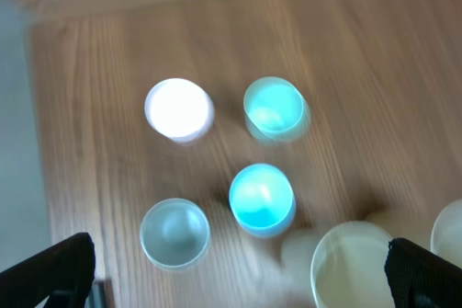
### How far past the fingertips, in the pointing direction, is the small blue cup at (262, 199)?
25.5 cm

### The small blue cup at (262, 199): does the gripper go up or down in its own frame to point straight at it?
down

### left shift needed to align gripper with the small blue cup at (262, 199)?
no

